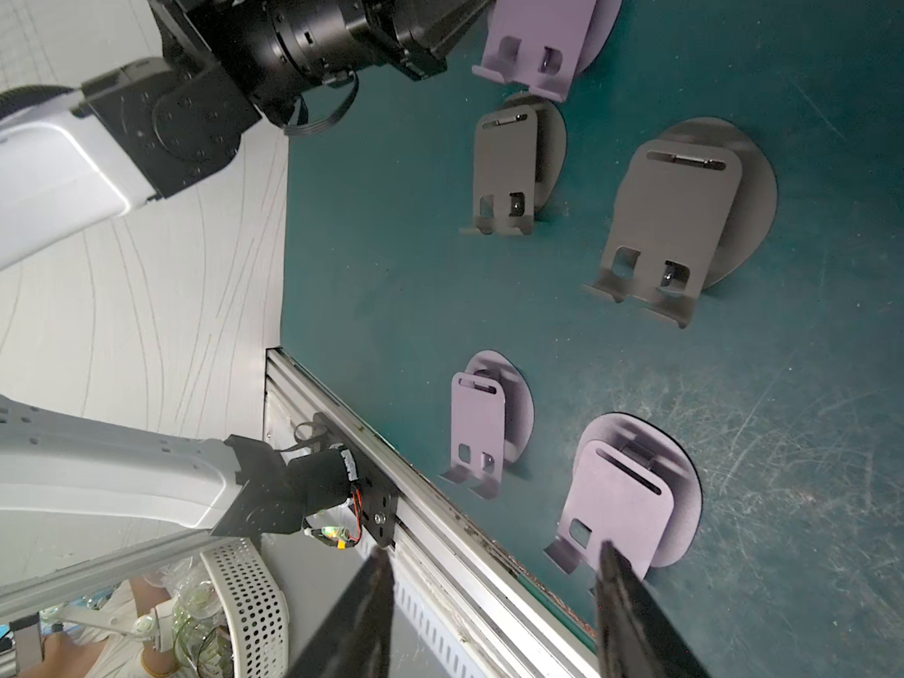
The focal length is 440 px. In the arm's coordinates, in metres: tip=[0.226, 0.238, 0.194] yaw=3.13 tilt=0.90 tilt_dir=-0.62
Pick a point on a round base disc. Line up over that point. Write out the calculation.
Round base disc: pixel (616, 428)
Where the gripper would land: (759, 435)
Error right in the image ≈ -0.079 m
Error up in the image ≈ -0.009 m
Image right, in the arm's axes = (cos(yaw), sin(yaw)) = (cos(3.13), sin(3.13)) = (-1.000, 0.012)
Image up, in the arm's axes = (-sin(yaw), cos(yaw)) = (-0.012, -1.000)
Move = error right * image right + error up * image up = -0.079 * (-1.000, 0.012) + (-0.009) * (-0.012, -1.000) = (0.079, 0.008) m
Goal = tip + move = (0.226, 0.238) + (0.079, 0.008) = (0.305, 0.246) m
Distance to move = sqrt(0.079^2 + 0.008^2) = 0.079 m
Lined up already (within 0.02 m)? 0.079 >= 0.02, so no
